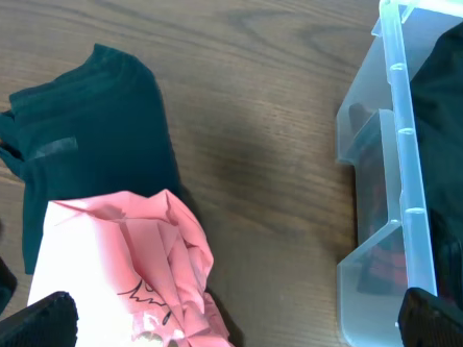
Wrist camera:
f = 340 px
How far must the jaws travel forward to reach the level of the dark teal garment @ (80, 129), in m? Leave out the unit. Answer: 0.21
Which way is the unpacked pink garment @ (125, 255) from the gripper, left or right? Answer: left
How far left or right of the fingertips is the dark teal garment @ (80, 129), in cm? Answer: left: 13
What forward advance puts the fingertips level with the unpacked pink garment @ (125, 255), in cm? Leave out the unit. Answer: 10
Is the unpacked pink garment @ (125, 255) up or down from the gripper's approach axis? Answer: down
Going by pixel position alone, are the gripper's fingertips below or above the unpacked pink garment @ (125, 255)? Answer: below
